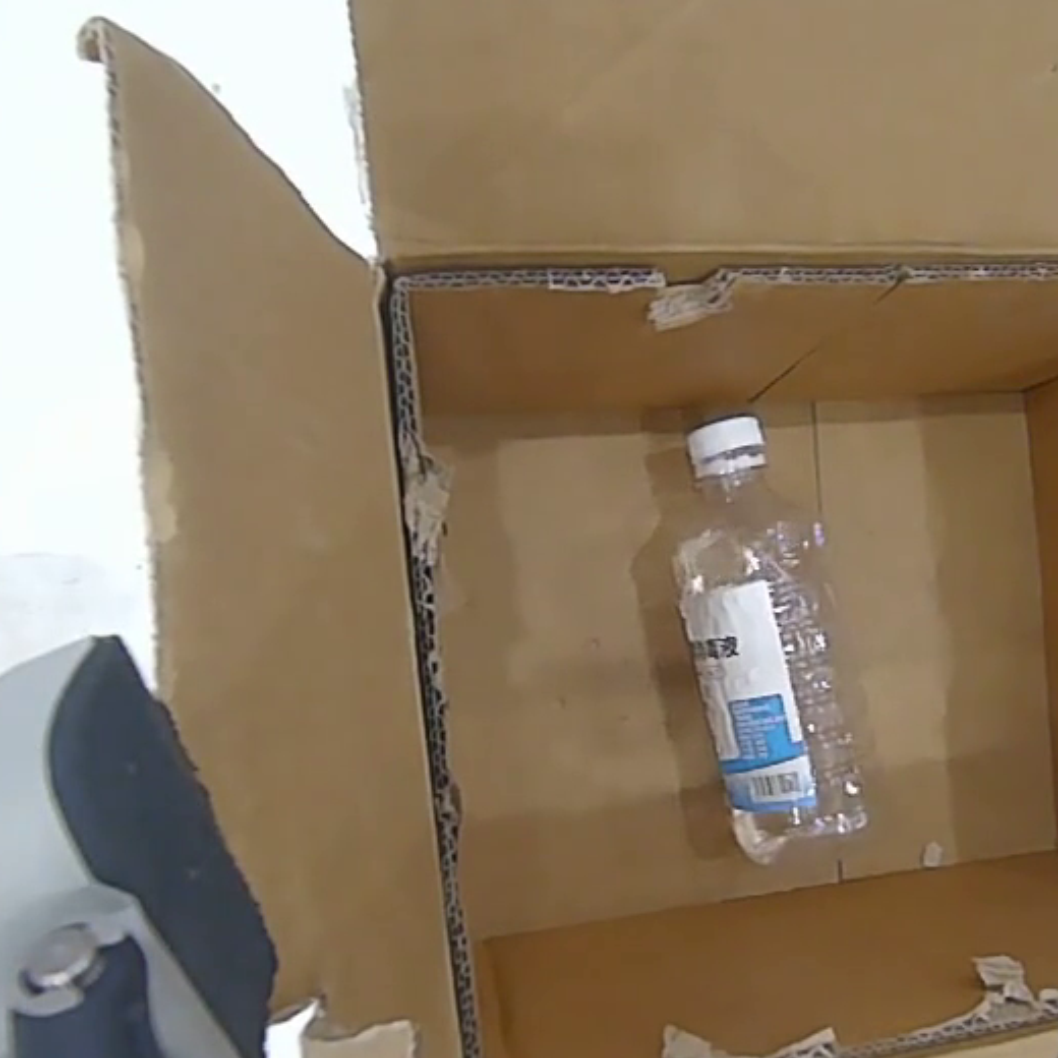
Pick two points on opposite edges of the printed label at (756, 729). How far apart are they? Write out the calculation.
Actual size ≈ 9.1 cm
Edges: (722, 586), (776, 808)
Size in pixels = √((776 − 722)² + (808 − 586)²) = 228 px
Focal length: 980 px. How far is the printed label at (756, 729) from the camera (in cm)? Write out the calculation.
Distance = focal length × actual size ÷ size in pixels = 980 × 9.1 ÷ 228 = 39.1 cm
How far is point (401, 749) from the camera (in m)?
0.224
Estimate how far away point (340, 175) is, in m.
0.396
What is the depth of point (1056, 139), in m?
0.263
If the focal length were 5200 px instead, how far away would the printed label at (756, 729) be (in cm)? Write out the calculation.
Distance = focal length × actual size ÷ size in pixels = 5200 × 9.1 ÷ 228 = 207.5 cm
